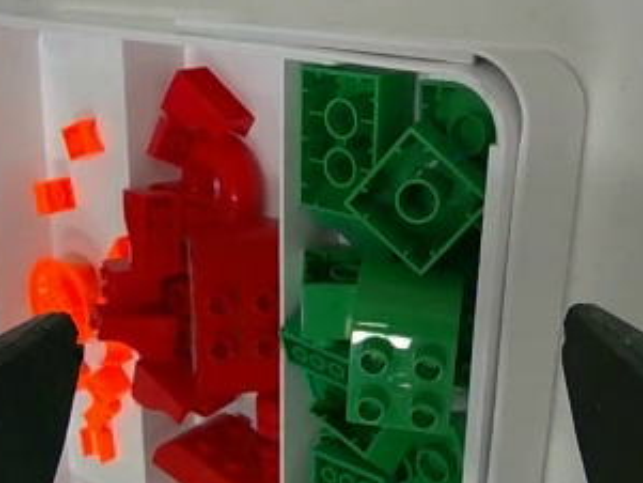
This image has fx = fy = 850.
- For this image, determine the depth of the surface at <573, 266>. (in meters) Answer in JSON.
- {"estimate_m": 0.269}
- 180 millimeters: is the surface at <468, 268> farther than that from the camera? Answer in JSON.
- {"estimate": true}
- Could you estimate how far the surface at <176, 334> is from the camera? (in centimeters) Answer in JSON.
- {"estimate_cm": 34.0}
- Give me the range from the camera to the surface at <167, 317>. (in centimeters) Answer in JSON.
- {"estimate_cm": 34.0}
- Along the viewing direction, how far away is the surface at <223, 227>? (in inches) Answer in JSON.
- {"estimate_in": 12.5}
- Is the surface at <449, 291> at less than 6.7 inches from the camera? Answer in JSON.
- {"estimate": false}
